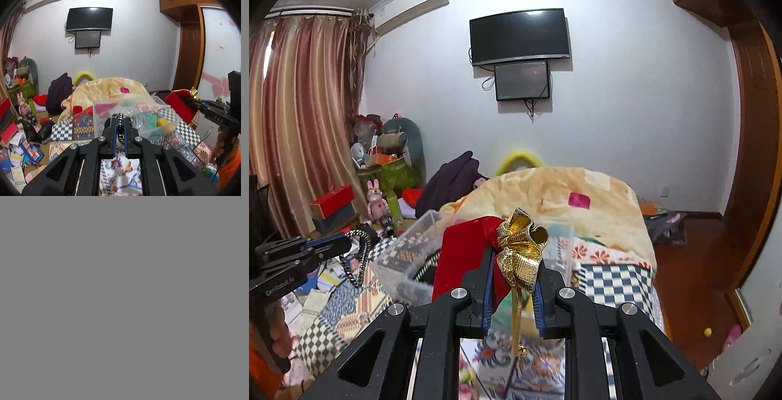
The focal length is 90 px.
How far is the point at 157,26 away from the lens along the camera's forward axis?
143.9cm

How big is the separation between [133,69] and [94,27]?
3.527 ft

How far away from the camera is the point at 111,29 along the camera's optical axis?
1260 mm

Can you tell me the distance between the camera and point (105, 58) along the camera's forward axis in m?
1.473

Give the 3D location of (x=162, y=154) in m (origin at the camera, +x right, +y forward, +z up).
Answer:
(0.035, 0.060, -0.047)

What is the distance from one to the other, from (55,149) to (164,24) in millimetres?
2530

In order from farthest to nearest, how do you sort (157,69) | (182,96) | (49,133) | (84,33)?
1. (157,69)
2. (84,33)
3. (49,133)
4. (182,96)

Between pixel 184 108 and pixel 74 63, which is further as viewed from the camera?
pixel 74 63

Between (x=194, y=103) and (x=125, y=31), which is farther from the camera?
(x=125, y=31)

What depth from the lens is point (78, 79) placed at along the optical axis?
1453mm

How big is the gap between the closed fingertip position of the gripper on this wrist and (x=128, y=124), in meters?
0.027

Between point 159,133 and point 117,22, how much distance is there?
67.66 inches

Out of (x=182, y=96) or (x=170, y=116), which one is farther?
(x=170, y=116)

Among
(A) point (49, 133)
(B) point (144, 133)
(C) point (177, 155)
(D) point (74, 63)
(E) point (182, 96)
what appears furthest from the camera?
(D) point (74, 63)

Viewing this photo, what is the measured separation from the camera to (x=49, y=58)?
3.634 feet

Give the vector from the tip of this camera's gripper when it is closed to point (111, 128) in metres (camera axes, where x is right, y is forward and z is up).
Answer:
(-0.009, -0.034, 0.000)

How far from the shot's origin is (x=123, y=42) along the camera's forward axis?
4.708 ft

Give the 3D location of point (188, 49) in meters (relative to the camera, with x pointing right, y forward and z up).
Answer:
(1.606, 1.528, 1.121)

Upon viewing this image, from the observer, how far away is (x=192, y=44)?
1.379 metres

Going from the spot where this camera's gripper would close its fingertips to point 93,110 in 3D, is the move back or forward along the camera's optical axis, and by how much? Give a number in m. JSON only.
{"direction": "forward", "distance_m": 0.125}

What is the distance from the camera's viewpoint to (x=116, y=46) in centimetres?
144.0

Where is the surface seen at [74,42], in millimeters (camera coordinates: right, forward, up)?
(-748, 1167, 873)

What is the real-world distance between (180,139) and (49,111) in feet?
3.130

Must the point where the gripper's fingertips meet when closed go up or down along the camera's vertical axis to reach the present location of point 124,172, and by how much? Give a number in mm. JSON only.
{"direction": "down", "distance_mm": 149}

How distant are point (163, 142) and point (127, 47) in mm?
1630

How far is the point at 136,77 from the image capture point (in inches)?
73.49

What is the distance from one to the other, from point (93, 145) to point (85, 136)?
9.10 inches
